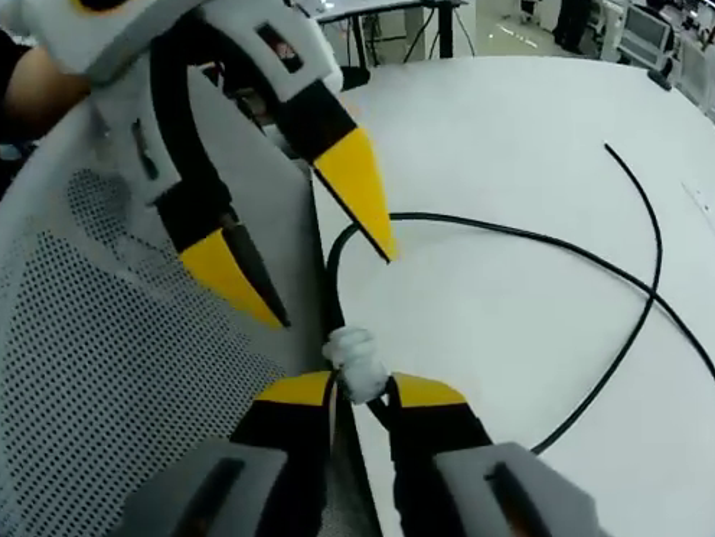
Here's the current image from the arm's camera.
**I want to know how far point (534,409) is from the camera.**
19.1 centimetres

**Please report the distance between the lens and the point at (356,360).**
11.3 centimetres

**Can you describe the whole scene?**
A gripper at the bottom of the view has its yellow-tipped jaws around a whitish lump on a black cable, while a second white and black gripper reaches in from the upper left. The cable loops across a white tabletop, and a perforated grey surface lies to the left. An office-like room with desks and other equipment is visible in the background.

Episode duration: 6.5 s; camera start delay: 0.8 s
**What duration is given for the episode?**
The episode duration is given as 6.5 s.

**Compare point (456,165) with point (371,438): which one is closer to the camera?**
Point (371,438)

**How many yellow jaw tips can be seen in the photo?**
Four yellow tips

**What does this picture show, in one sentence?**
Two grippers with yellow-tipped jaws are working at the edge of a white table, one of them at a whitish lump on a black cable.

